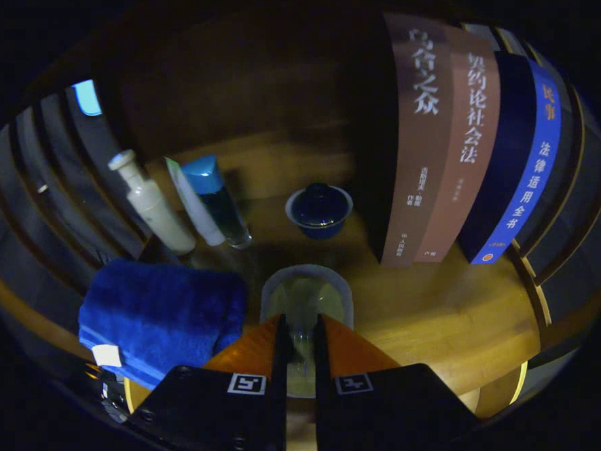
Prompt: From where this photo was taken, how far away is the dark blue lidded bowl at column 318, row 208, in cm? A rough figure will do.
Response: 23 cm or so.

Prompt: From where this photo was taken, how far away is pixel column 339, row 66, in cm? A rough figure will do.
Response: 19 cm or so.

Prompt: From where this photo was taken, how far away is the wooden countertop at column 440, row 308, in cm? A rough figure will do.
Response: 17 cm or so.

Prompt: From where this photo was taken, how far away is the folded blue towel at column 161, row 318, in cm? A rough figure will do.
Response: 15 cm or so.

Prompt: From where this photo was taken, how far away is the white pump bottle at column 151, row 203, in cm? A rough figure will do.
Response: 22 cm or so.

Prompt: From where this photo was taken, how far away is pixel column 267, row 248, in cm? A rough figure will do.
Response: 27 cm or so.

